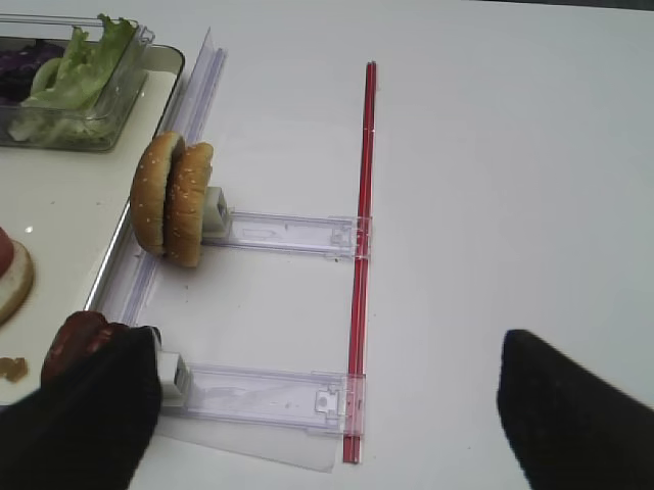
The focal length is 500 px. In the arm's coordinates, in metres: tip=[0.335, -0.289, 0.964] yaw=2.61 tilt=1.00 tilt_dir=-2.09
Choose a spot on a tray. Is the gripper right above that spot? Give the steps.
Tray: pixel (62, 198)
Going straight down, the gripper lands: below the picture
Offset right in the picture ≈ -0.223 m
Offset up in the picture ≈ 0.220 m
Picture right, in the arm's axes = (cos(yaw), sin(yaw)) = (cos(2.61), sin(2.61)) = (-0.862, 0.507)
Picture up, in the arm's axes = (-sin(yaw), cos(yaw)) = (-0.507, -0.862)
Move = offset right * picture right + offset up * picture up = -0.223 * (-0.862, 0.507) + 0.220 * (-0.507, -0.862) = (0.081, -0.303) m
New position = tip + move = (0.335, -0.289) + (0.081, -0.303) = (0.416, -0.592) m
Length of the move = sqrt(0.081^2 + (-0.303)^2) = 0.314 m
Lined up (within 0.02 m)? 0.314 >= 0.02, so no
